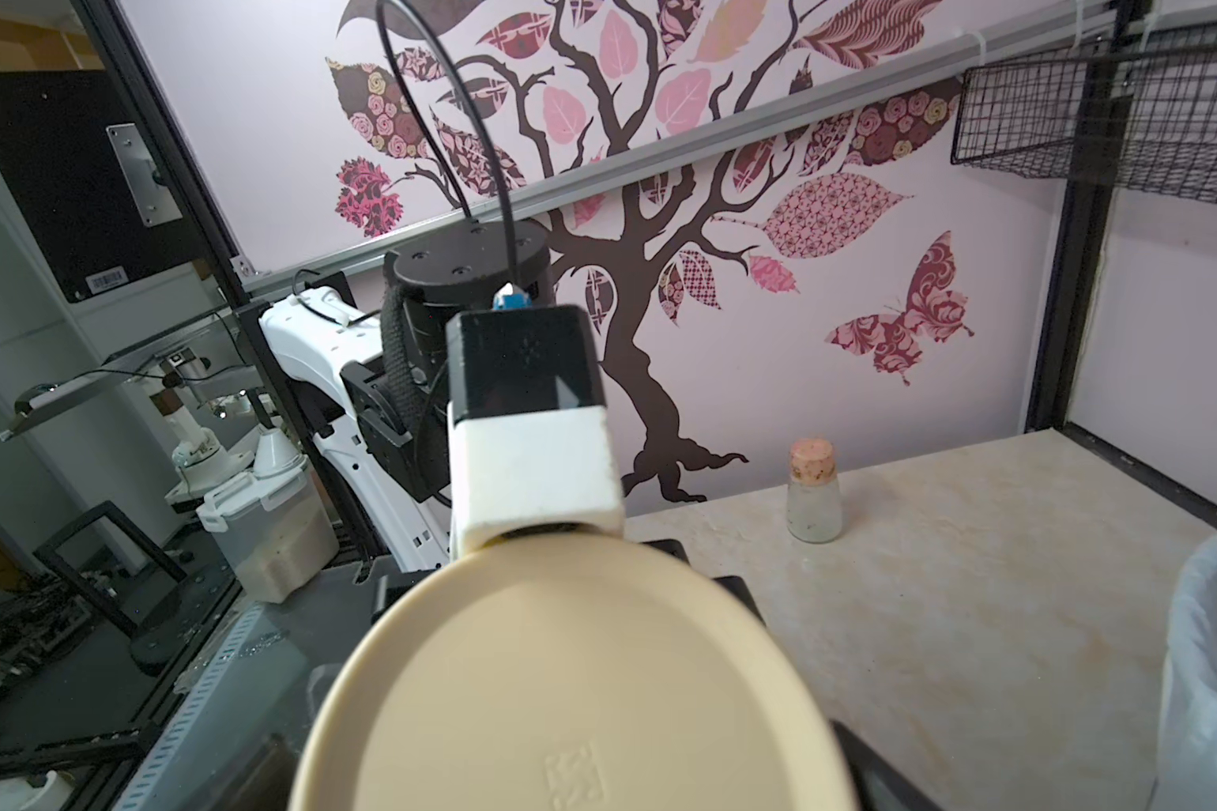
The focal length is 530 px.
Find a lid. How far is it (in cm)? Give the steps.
Pixel: (572, 775)
Opposite edges: (308, 741), (835, 741)
Size in pixels = 835 − 308 = 527 px
Actual size ≈ 7.5 cm
Depth = focal length × actual size ÷ size in pixels = 530 × 7.5 ÷ 527 = 7.5 cm
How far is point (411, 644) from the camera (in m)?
0.087
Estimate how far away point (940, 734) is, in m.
0.450
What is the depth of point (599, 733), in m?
0.078
